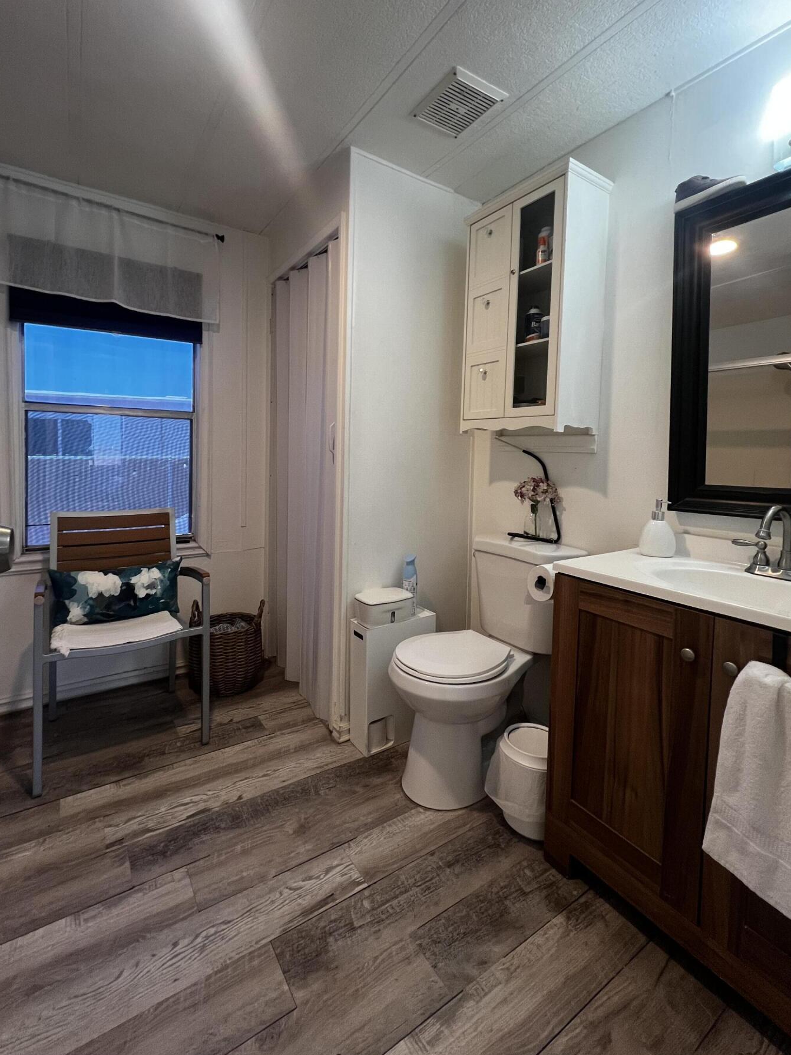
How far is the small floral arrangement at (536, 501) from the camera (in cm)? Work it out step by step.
Opposite edges: (537, 476), (537, 536)
Actual size ≈ 23.0 cm
Apparent size = 536 - 476 = 60 px
Focal length ≈ 440 px
Distance from the camera = focal length * actual size / apparent size = 440 * 23.0 / 60 = 168.7 cm
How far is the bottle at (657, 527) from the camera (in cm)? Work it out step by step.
Opposite edges: (660, 498), (656, 557)
Actual size ≈ 18.3 cm
Apparent size = sqrt((660 - 656)^2 + (557 - 498)^2) = 59 px
Distance from the camera = focal length * actual size / apparent size = 440 * 18.3 / 59 = 136.5 cm
